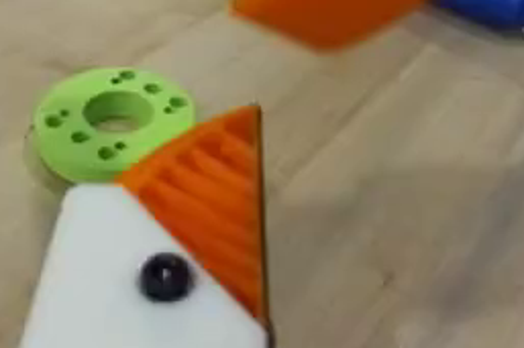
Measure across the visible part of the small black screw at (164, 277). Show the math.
Actual size ≈ 1.1 cm
Edges: (139, 277), (192, 277)
Size in pixels = 192 − 139 = 53 px
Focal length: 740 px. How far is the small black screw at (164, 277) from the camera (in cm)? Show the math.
Depth = focal length × actual size ÷ size in pixels = 740 × 1.1 ÷ 53 = 15.4 cm
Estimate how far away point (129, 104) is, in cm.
42.8
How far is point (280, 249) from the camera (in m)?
0.374
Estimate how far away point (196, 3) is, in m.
0.552
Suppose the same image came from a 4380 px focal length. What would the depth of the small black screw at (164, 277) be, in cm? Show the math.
Depth = focal length × actual size ÷ size in pixels = 4380 × 1.1 ÷ 53 = 90.9 cm
